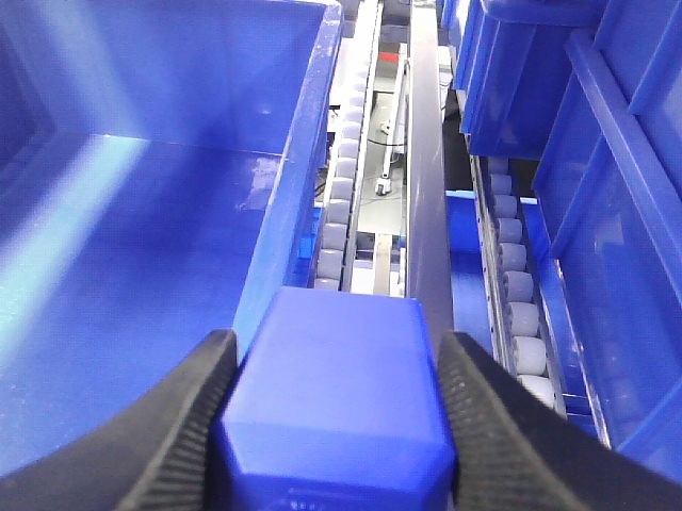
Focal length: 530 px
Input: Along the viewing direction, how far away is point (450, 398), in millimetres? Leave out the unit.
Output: 100
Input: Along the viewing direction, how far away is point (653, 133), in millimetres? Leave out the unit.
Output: 354
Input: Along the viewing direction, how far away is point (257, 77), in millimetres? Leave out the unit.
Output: 519
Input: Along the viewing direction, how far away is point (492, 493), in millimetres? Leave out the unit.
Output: 75
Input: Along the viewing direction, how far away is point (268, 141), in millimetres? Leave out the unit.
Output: 570
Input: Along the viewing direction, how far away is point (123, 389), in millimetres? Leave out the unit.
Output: 375
